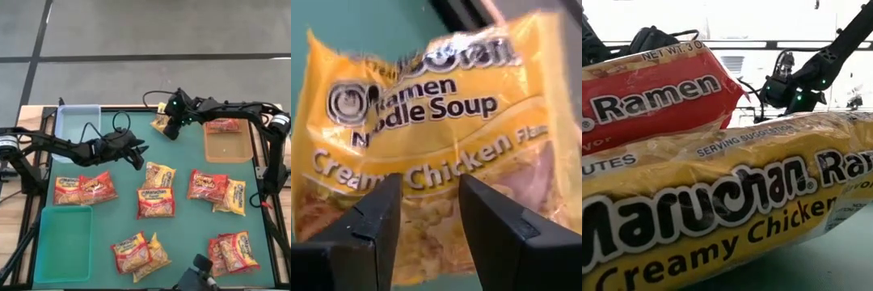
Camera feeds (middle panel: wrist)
From the end effector fingertips to the yellow Creamy Chicken Maruchan packet near (427, 121) it is 29 mm.
